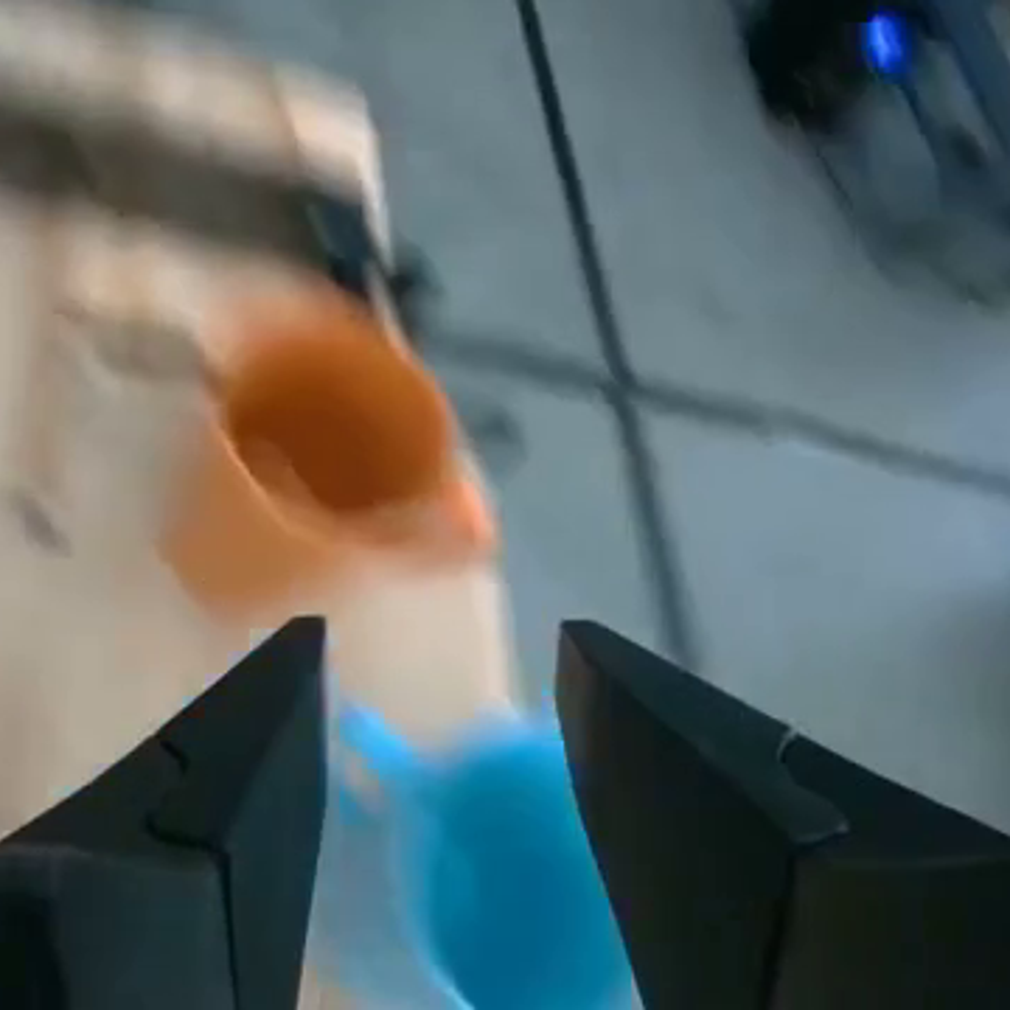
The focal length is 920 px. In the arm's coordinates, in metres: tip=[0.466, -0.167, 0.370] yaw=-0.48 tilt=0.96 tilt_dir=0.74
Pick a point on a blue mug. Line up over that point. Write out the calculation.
Blue mug: at (506, 873)
Going straight down, the gripper lands at: (28, 916)
Error right in the image ≈ 0.115 m
Error up in the image ≈ 0.001 m
Image right, in the arm's axes = (cos(yaw), sin(yaw)) = (cos(-0.48), sin(-0.48)) = (0.887, -0.462)
Image up, in the arm's axes = (-sin(yaw), cos(yaw)) = (0.462, 0.887)
Move = error right × image right + error up × image up = 0.115 × (0.887, -0.462) + 0.001 × (0.462, 0.887) = (0.102, -0.052) m
New position = tip + move = (0.466, -0.167) + (0.102, -0.052) = (0.568, -0.219) m
Distance to move = √(0.102² + (-0.052)²) = 0.114 m
Lined up to begin with (within 0.02 m)? 0.114 ≥ 0.02, so no
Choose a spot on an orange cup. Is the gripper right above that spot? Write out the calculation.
Orange cup: at (332, 492)
Going straight down, the gripper lands at: (28, 916)
Error right in the image ≈ 0.058 m
Error up in the image ≈ 0.133 m
Image right, in the arm's axes = (cos(yaw), sin(yaw)) = (cos(-0.48), sin(-0.48)) = (0.887, -0.462)
Image up, in the arm's axes = (-sin(yaw), cos(yaw)) = (0.462, 0.887)
Move = error right × image right + error up × image up = 0.058 × (0.887, -0.462) + 0.133 × (0.462, 0.887) = (0.113, 0.091) m
New position = tip + move = (0.466, -0.167) + (0.113, 0.091) = (0.579, -0.076) m
Distance to move = √(0.113² + 0.091²) = 0.145 m
Lined up (within 0.02 m)? 0.145 ≥ 0.02, so no
